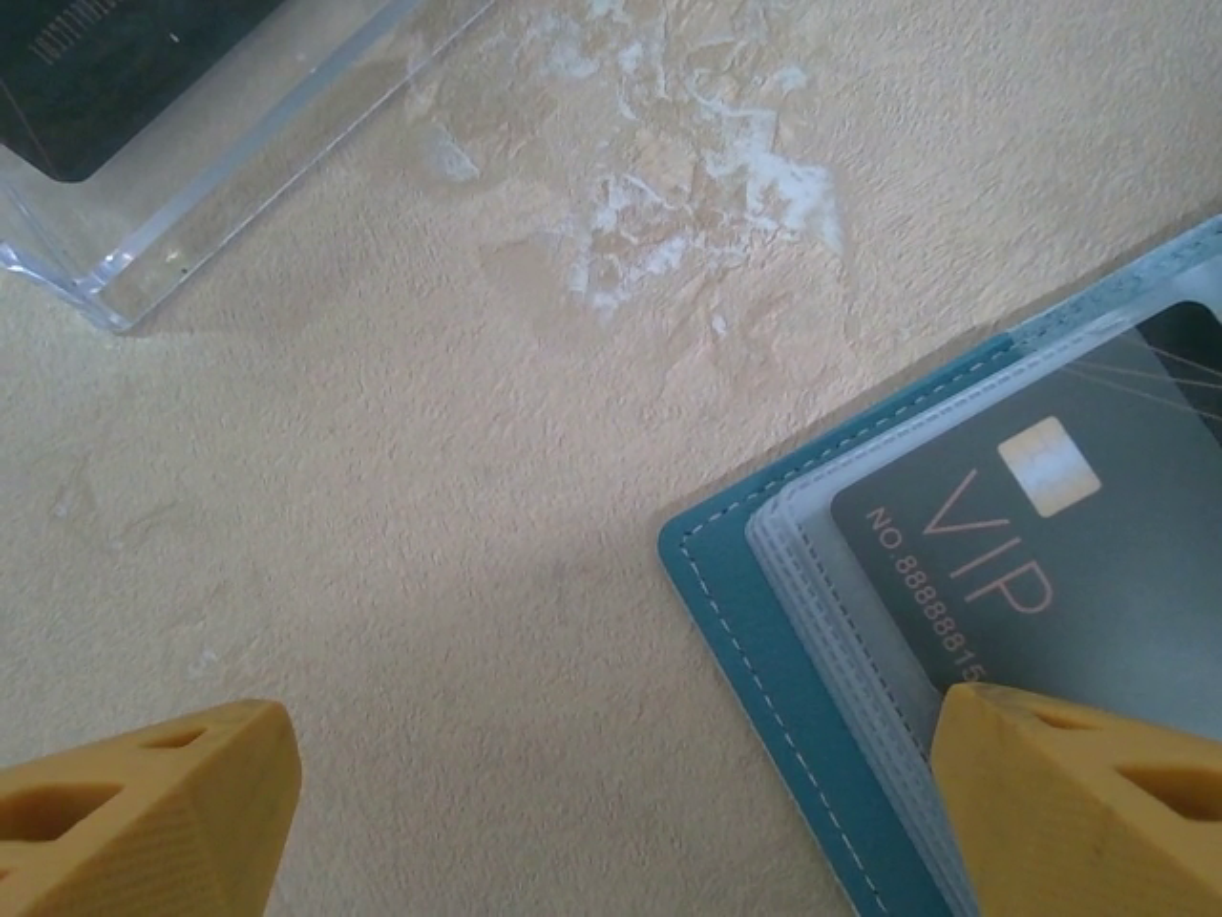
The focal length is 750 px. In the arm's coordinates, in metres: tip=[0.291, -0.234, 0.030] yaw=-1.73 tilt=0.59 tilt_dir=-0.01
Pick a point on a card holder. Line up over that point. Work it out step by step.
Card holder: pixel (764, 650)
Spot straight below the gripper: (619, 701)
Gap right in the image ~ 0.021 m
Gap up in the image ~ 0.008 m
Image right, in the arm's axes = (cos(yaw), sin(yaw)) = (cos(-1.73), sin(-1.73)) = (-0.159, -0.987)
Image up, in the arm's axes = (-sin(yaw), cos(yaw)) = (0.987, -0.159)
Move = gap right * image right + gap up * image up = 0.021 * (-0.159, -0.987) + 0.008 * (0.987, -0.159) = (0.005, -0.022) m
New position = tip + move = (0.291, -0.234) + (0.005, -0.022) = (0.296, -0.256) m
Length of the move = sqrt(0.005**2 + (-0.022)**2) = 0.023 m
Lined up to begin with (within 0.02 m)? 0.023 >= 0.02, so no
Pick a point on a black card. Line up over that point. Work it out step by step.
Black card: pixel (113, 58)
Spot straight below the gripper: (619, 701)
Gap right in the image ~ -0.073 m
Gap up in the image ~ 0.093 m
Image right, in the arm's axes = (cos(yaw), sin(yaw)) = (cos(-1.73), sin(-1.73)) = (-0.159, -0.987)
Image up, in the arm's axes = (-sin(yaw), cos(yaw)) = (0.987, -0.159)
Move = gap right * image right + gap up * image up = -0.073 * (-0.159, -0.987) + 0.093 * (0.987, -0.159) = (0.103, 0.057) m
New position = tip + move = (0.291, -0.234) + (0.103, 0.057) = (0.394, -0.177) m
Length of the move = sqrt(0.103**2 + 0.057**2) = 0.118 m
Lined up to begin with (within 0.02 m)? 0.118 >= 0.02, so no
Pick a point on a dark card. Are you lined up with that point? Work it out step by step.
Dark card: pixel (1070, 556)
Spot straight below the gripper: (619, 701)
Gap right in the image ~ 0.058 m
Gap up in the image ~ 0.022 m
Image right, in the arm's axes = (cos(yaw), sin(yaw)) = (cos(-1.73), sin(-1.73)) = (-0.159, -0.987)
Image up, in the arm's axes = (-sin(yaw), cos(yaw)) = (0.987, -0.159)
Move = gap right * image right + gap up * image up = 0.058 * (-0.159, -0.987) + 0.022 * (0.987, -0.159) = (0.012, -0.061) m
New position = tip + move = (0.291, -0.234) + (0.012, -0.061) = (0.303, -0.295) m
Length of the move = sqrt(0.012**2 + (-0.061)**2) = 0.062 m
Lined up (within 0.02 m)? 0.062 >= 0.02, so no
